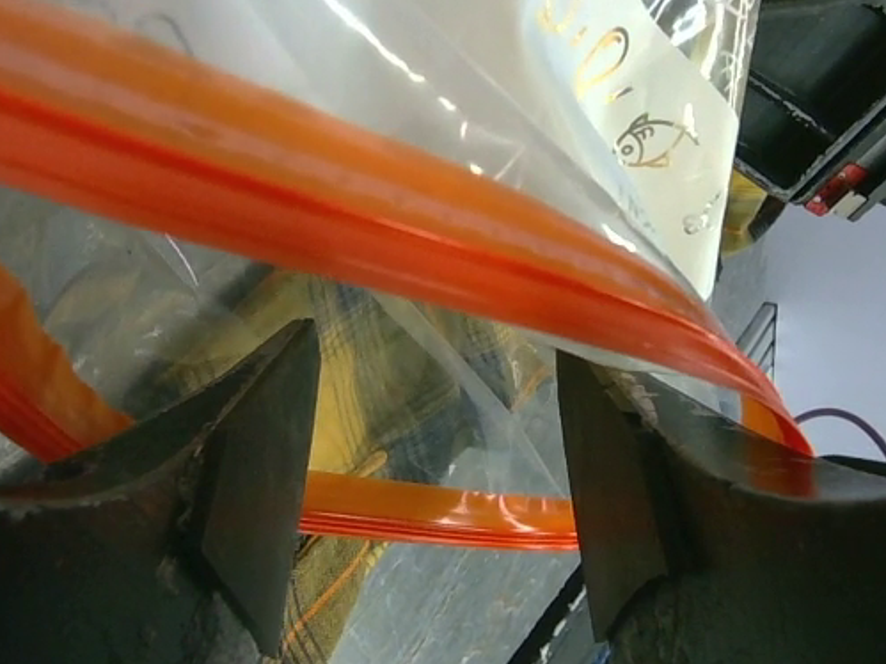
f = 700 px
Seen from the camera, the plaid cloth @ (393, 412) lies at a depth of 22 centimeters.
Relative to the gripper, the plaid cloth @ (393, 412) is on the left.
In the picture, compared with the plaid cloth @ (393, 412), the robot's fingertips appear higher.
